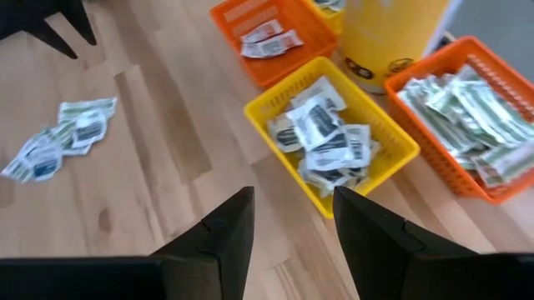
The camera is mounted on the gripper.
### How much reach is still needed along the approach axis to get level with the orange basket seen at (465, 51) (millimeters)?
217 mm

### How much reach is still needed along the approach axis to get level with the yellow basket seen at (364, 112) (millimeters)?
196 mm

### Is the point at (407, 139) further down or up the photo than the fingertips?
up

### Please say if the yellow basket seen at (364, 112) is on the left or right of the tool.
right

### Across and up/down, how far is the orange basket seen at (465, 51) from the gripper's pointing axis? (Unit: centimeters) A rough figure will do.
right: 20 cm, then up: 5 cm

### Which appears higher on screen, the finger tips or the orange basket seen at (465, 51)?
the orange basket seen at (465, 51)

